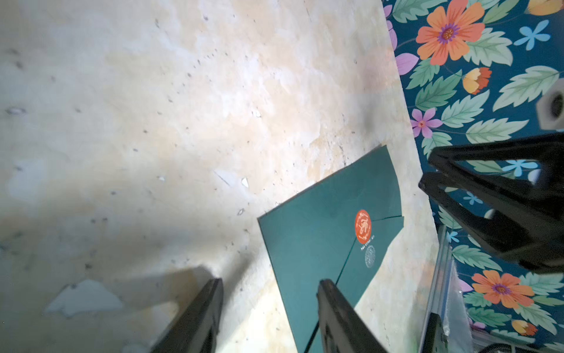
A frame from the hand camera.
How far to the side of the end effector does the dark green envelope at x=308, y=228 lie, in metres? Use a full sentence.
Relative to the jaws, the side-to-side position of the dark green envelope at x=308, y=228 is 0.025 m to the right.

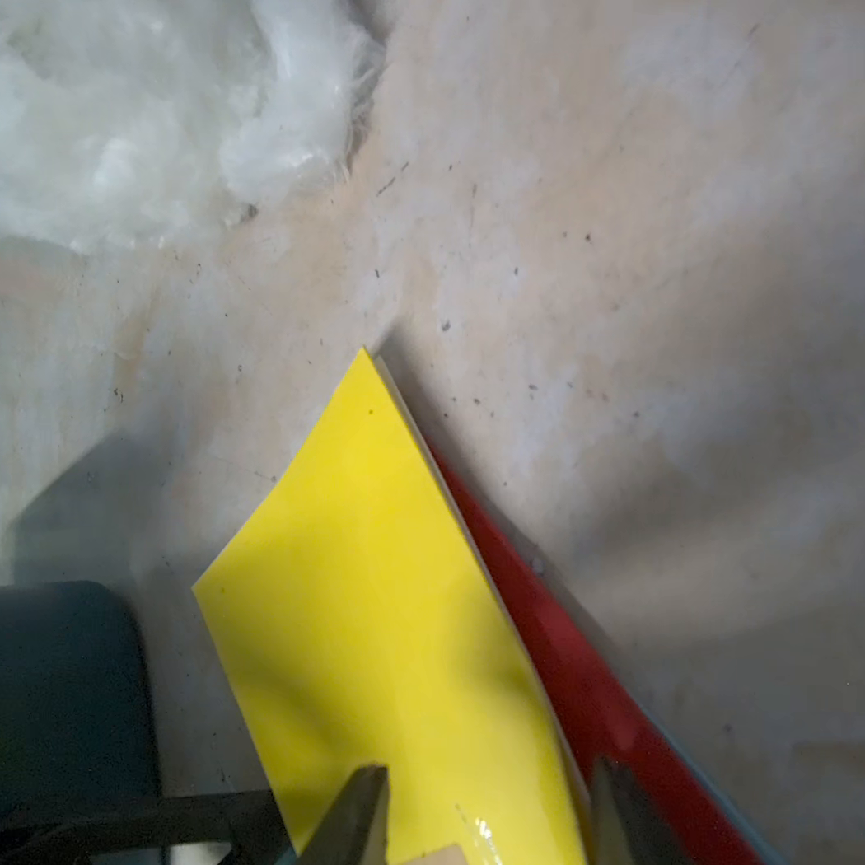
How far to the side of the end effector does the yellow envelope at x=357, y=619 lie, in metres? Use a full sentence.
Relative to the jaws, the side-to-side position of the yellow envelope at x=357, y=619 is 0.029 m to the left.

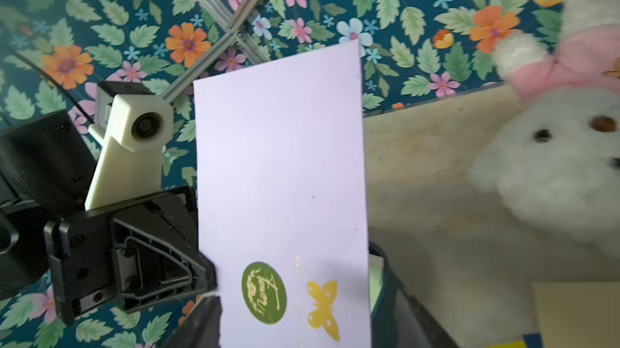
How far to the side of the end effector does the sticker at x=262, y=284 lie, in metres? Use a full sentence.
Relative to the jaws, the side-to-side position of the sticker at x=262, y=284 is 0.019 m to the left.

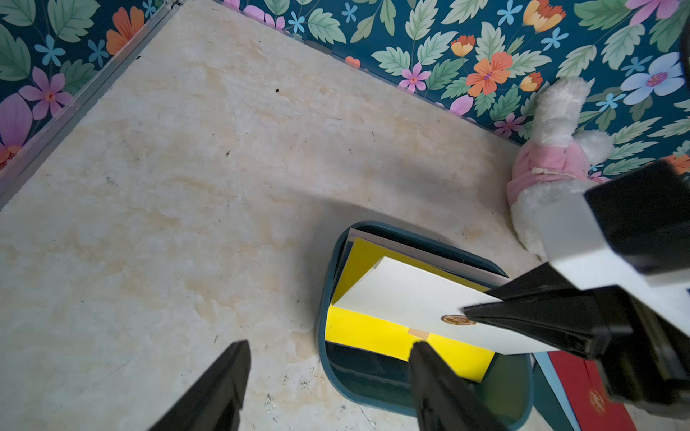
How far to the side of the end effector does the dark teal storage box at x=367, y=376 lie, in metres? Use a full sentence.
Relative to the jaws, the side-to-side position of the dark teal storage box at x=367, y=376 is 0.037 m to the right.

